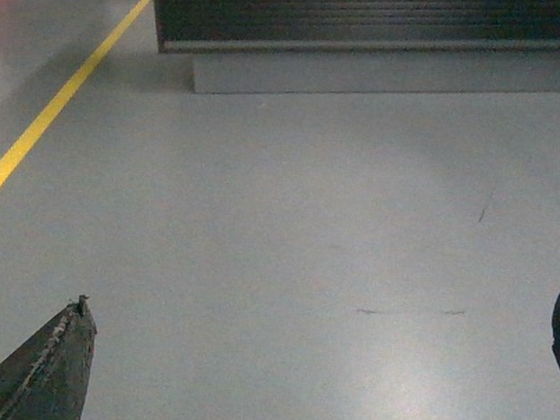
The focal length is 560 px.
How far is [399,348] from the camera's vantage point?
862 mm

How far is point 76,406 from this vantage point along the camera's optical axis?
0.301ft

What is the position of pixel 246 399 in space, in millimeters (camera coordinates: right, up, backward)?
(-48, -266, -786)

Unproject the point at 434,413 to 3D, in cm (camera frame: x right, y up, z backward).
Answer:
(21.1, -28.0, -77.3)

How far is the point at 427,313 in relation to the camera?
36.20 inches

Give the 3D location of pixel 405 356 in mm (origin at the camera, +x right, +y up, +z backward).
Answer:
(188, -222, -850)

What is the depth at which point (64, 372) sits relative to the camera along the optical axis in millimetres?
86

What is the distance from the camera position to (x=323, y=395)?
31.29 inches

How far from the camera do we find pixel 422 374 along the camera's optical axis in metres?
0.824

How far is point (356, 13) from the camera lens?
1720 mm

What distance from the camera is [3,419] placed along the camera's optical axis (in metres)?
0.072

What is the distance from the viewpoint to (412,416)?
770 mm
